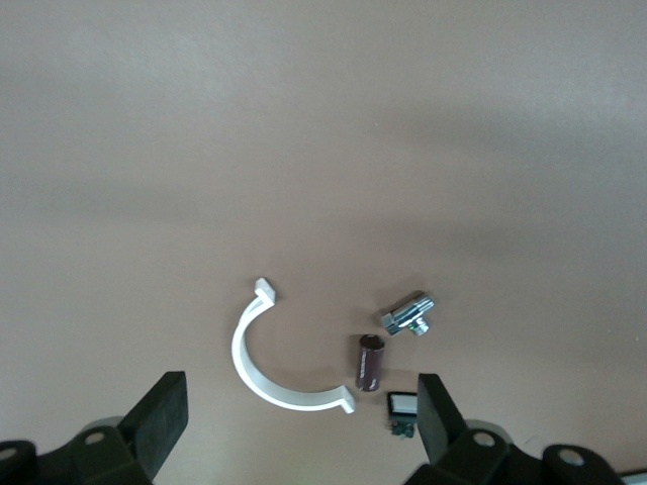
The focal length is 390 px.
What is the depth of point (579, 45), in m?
0.342
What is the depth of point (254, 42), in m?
0.351
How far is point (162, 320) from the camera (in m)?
0.466
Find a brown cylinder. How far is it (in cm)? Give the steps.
Location: (371, 346)
Opposite edges: (368, 391), (372, 335)
Span in pixels = sqrt((372 - 368)^2 + (391 - 335)^2) = 56 px
Real span: about 6.7 cm
Depth = focal length * real span / span in pixels = 390 * 6.7 / 56 = 46.7 cm
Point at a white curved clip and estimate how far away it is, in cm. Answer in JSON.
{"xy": [286, 398], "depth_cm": 48.2}
